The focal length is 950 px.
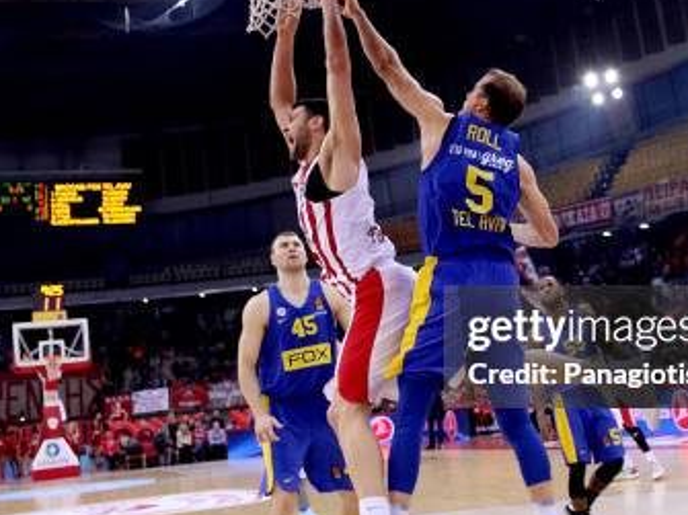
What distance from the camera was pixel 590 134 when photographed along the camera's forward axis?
87.6ft

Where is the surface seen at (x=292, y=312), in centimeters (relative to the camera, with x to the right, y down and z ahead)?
(-29, 32, 547)

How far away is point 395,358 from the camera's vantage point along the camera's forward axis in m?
4.01

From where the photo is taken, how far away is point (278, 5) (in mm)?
5857

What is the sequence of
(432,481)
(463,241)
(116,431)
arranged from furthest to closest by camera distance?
1. (116,431)
2. (432,481)
3. (463,241)

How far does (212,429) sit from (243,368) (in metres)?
21.0

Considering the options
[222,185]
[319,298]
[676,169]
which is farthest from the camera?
[222,185]

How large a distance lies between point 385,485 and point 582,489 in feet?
9.38

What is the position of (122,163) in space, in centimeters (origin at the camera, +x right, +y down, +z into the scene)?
(-797, -340, 3395)

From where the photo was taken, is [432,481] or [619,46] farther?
[619,46]

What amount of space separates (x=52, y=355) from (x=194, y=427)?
5609 millimetres

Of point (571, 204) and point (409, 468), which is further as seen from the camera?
point (571, 204)

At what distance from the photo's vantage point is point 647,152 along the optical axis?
24066 millimetres

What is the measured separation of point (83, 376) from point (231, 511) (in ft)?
76.1

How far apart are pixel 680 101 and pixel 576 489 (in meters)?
20.2

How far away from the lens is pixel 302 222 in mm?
4749

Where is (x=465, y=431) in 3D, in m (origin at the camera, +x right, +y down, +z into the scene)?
(2.83, 4.08, 22.59)

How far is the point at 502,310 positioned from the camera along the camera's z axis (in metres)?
4.08

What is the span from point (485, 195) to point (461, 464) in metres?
11.2

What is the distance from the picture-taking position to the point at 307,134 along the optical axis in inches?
184

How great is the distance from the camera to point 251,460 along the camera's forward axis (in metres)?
24.2

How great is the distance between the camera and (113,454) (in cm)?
2490

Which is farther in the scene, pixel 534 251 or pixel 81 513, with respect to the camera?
pixel 534 251
